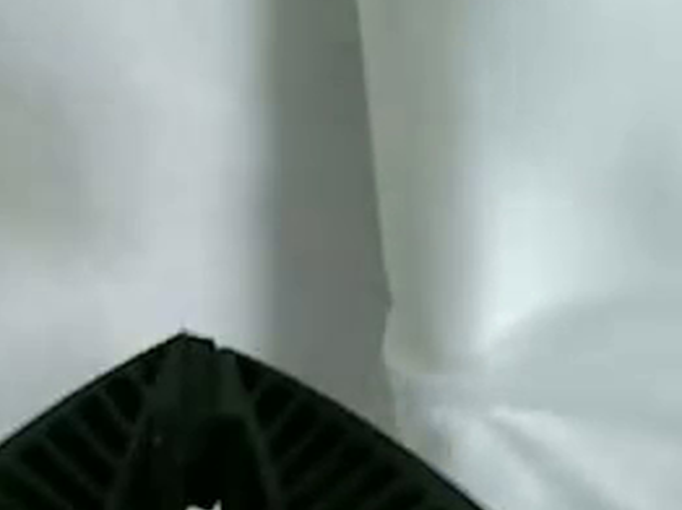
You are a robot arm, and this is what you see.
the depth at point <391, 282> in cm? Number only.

14.9

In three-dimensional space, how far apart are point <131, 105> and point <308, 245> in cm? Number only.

2.9

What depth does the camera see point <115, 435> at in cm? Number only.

11.5

